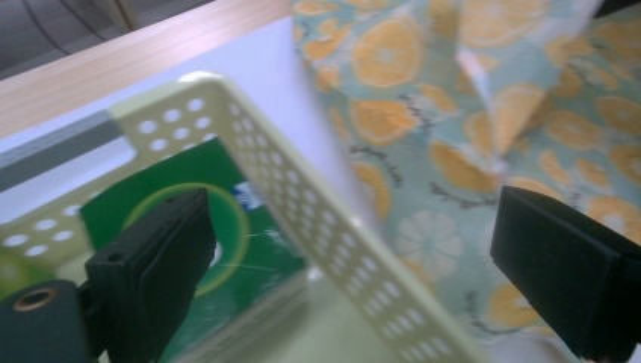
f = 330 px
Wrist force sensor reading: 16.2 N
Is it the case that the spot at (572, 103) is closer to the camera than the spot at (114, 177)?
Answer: No
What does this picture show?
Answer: The picture shows the black fingers of a gripper above a pale green perforated basket containing a green item, beside a citrus-patterned material.
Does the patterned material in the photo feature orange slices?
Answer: Yes, it does.
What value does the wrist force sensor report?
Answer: The wrist force sensor reports 16.2 N.
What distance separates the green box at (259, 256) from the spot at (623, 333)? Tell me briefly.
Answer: ~116 mm
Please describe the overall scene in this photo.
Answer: A pale green plastic basket with a perforated rim stands on a light surface and holds a green boxlike item marked with a ring. To its right lies a crumpled material printed with citrus slices on a pale green background. Two black gripper fingers extend into the view from the left and right, and a wood-toned surface is visible at the top left.
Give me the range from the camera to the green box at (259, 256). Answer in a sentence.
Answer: The camera is 142 mm from the green box at (259, 256).
